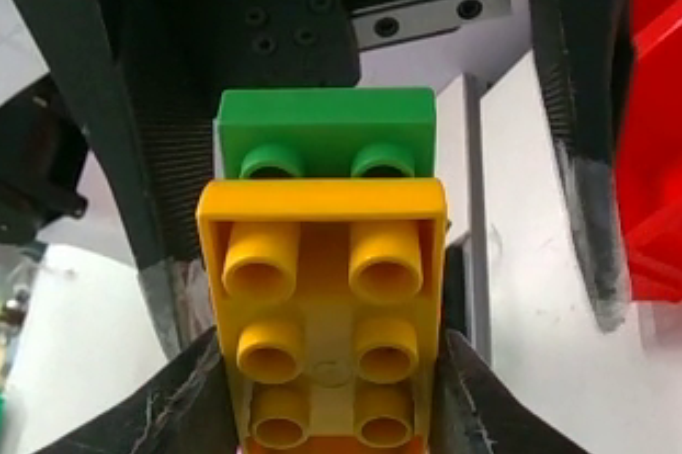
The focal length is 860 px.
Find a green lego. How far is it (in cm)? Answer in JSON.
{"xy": [273, 130], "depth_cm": 11.9}
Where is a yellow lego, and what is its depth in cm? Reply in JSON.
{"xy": [321, 266], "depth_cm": 11.6}
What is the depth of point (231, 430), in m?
0.130
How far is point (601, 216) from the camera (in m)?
0.151
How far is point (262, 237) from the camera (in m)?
0.108
